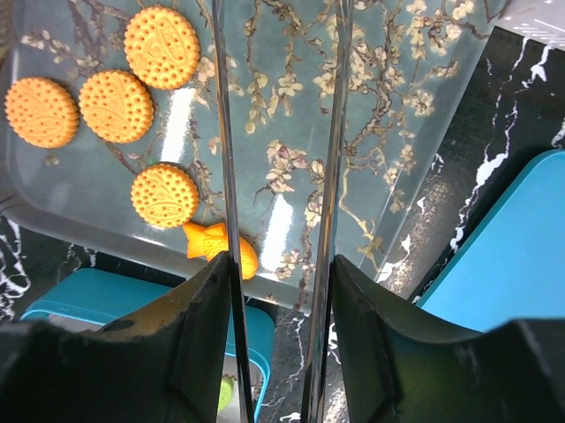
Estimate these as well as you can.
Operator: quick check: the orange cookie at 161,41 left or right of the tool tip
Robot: left
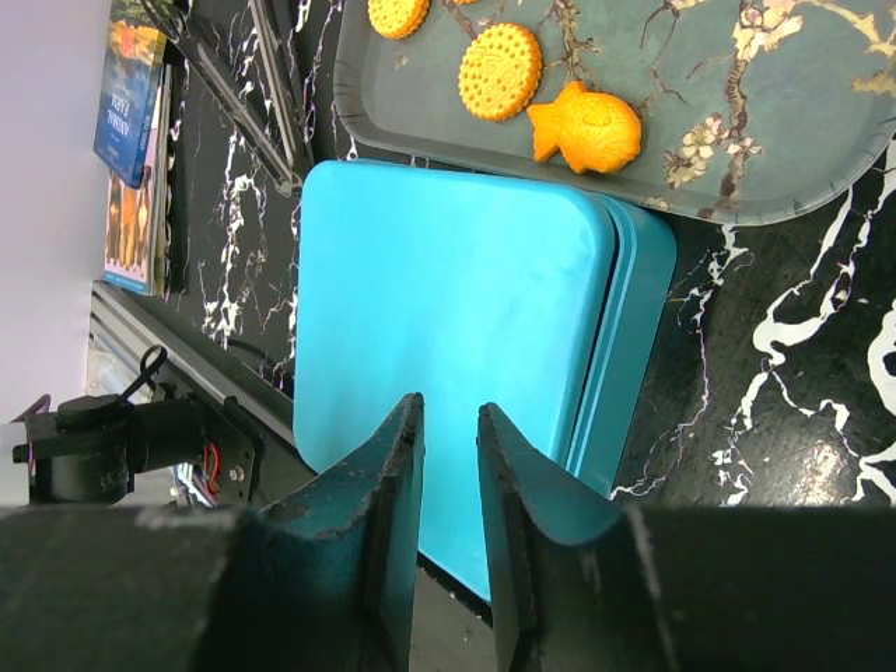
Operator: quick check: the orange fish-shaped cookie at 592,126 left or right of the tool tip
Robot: right
